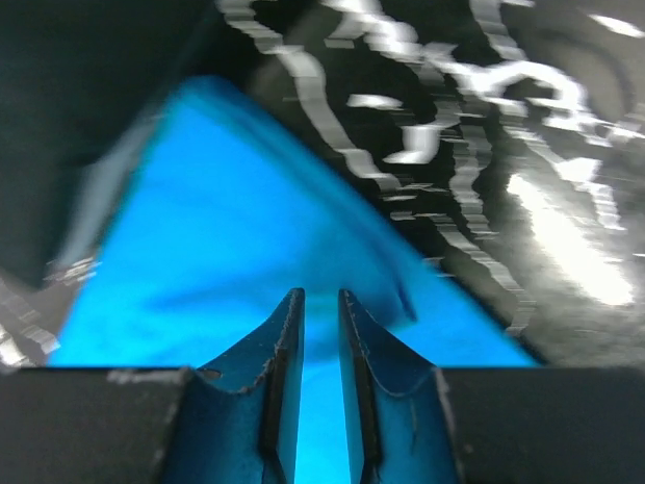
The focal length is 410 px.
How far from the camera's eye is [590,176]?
0.404ft

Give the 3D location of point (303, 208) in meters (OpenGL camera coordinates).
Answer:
(-0.007, 0.013, -0.156)

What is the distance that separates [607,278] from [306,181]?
0.353 ft

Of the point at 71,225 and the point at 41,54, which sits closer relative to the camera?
the point at 41,54

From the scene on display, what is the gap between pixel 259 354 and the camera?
0.286 feet

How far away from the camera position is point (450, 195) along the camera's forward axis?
0.139 meters

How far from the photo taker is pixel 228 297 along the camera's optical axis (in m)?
0.188

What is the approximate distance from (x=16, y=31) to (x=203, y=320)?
133 mm

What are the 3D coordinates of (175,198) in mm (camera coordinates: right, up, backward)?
(-62, 18, -173)

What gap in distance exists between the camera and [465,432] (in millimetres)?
31

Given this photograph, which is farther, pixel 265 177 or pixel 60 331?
pixel 60 331

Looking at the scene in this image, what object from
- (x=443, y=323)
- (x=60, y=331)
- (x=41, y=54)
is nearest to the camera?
(x=41, y=54)

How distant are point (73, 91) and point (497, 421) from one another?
0.131 meters

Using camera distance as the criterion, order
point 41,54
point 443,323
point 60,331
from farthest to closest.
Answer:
point 60,331 > point 443,323 > point 41,54

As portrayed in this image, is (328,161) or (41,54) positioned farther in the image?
(328,161)

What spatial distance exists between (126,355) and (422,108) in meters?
0.200

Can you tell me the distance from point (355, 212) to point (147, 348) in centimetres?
14.3

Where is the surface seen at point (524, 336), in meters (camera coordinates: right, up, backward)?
(0.075, -0.035, -0.150)

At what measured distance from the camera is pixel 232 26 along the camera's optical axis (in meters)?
0.141

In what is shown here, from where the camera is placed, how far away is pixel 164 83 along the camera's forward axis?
0.423 feet

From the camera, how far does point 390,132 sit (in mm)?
138

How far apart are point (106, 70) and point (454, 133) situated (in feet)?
0.344

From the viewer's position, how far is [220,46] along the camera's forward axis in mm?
145
